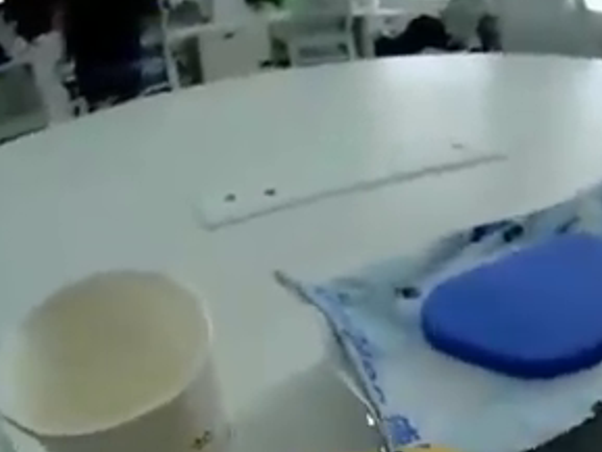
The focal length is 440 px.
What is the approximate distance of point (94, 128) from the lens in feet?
2.216

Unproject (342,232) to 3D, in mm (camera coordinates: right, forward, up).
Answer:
(29, 304, -4)

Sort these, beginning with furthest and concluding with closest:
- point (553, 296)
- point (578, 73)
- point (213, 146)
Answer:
point (578, 73) → point (213, 146) → point (553, 296)

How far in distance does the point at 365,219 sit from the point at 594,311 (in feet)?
0.613

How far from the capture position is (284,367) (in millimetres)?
203

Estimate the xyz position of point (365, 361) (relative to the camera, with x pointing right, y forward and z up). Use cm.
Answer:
(2.2, 14.6, -4.6)

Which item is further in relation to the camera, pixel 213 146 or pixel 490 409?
pixel 213 146

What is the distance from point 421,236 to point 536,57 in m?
0.977

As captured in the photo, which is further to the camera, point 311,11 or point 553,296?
point 311,11

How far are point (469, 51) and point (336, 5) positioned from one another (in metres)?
1.104

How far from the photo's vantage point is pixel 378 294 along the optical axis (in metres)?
0.178

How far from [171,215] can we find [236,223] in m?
0.064

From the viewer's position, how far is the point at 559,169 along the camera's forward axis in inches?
14.53

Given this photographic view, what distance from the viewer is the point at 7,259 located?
332mm

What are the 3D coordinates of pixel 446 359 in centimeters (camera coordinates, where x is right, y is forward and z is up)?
(5.3, 15.0, -4.9)

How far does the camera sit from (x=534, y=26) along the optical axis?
1177 millimetres

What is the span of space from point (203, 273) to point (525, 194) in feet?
0.847

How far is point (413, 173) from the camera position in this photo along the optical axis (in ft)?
1.242

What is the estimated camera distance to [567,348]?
134mm

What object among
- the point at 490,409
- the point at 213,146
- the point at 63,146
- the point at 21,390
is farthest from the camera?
the point at 63,146

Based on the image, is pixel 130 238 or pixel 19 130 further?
pixel 19 130

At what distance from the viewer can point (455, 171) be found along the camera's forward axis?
0.375m

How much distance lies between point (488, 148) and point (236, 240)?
0.275 metres
